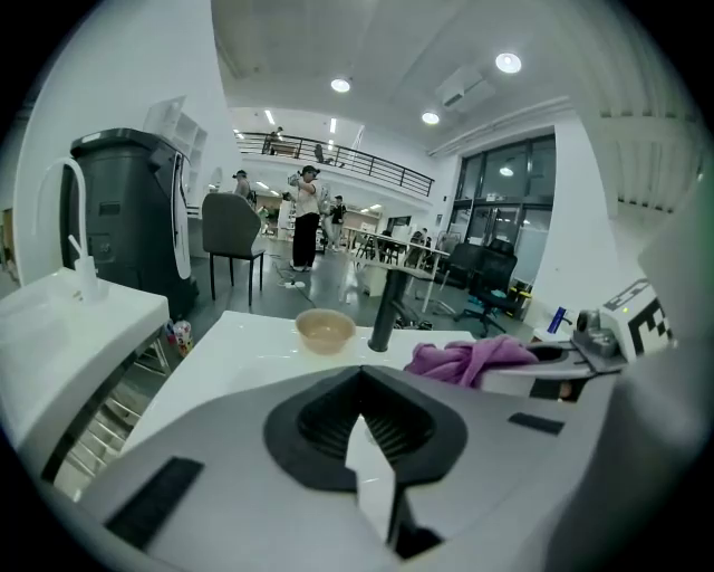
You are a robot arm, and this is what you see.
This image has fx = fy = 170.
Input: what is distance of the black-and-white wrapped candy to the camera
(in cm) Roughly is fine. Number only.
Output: no black-and-white wrapped candy visible
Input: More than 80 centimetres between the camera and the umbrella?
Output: umbrella not visible
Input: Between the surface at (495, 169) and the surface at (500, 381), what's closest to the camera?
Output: surface at (500, 381)
